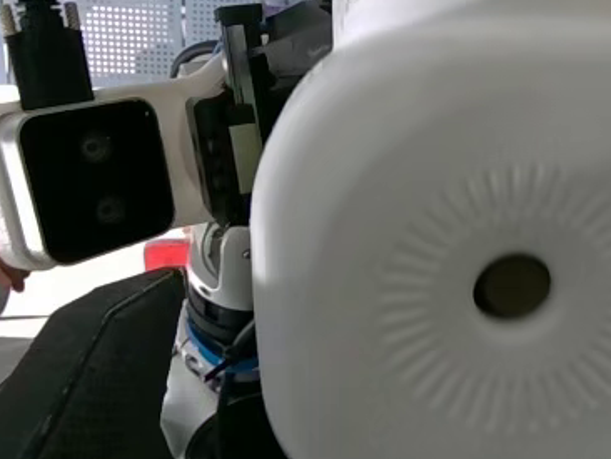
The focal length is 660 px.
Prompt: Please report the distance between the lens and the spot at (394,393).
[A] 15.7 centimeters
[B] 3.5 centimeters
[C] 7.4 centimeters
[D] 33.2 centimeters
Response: [C]

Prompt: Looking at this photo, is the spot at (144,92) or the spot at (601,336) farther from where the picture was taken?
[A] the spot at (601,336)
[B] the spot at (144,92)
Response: [B]

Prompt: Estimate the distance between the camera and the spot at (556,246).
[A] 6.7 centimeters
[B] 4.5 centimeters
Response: [A]

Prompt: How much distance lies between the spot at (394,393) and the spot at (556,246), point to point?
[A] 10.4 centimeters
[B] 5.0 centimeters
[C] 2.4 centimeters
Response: [C]

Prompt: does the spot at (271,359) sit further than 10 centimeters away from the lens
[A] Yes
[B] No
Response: [B]

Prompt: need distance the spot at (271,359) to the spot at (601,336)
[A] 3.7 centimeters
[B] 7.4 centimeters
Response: [A]

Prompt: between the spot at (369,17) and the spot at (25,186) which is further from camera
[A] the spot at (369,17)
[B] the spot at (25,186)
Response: [B]

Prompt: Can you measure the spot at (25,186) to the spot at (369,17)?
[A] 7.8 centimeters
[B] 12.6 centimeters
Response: [B]

